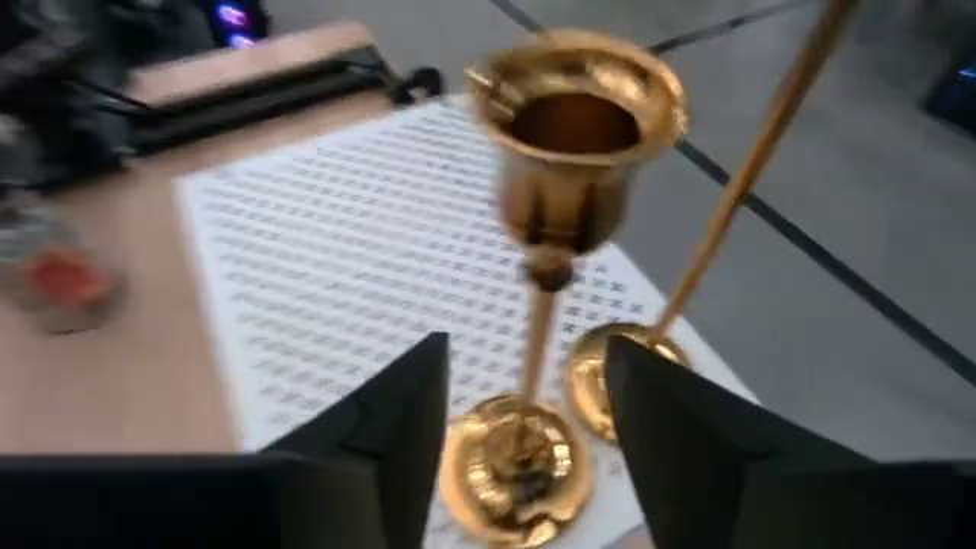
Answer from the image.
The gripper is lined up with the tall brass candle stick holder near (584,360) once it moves 3.8 centimetres right and 7.2 centimetres down.
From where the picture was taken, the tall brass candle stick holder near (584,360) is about 24.7 centimetres away.
